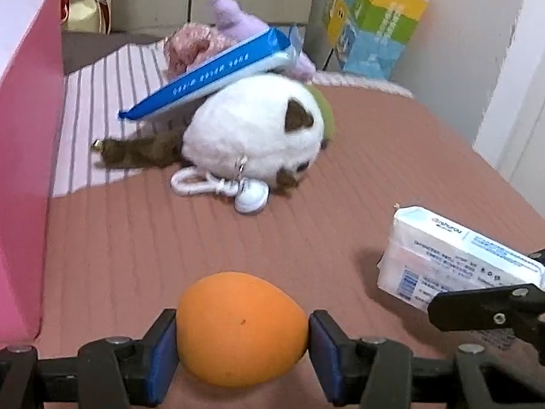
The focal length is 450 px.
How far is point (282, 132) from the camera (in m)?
0.257
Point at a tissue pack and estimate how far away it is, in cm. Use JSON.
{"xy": [456, 262], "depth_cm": 19.1}
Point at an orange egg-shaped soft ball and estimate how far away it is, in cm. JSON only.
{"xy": [241, 329], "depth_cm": 13.3}
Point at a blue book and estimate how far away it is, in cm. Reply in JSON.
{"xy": [218, 76], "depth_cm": 27.0}
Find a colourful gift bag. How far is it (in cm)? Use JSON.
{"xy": [375, 18], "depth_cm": 73.5}
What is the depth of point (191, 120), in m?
0.297
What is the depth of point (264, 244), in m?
0.254
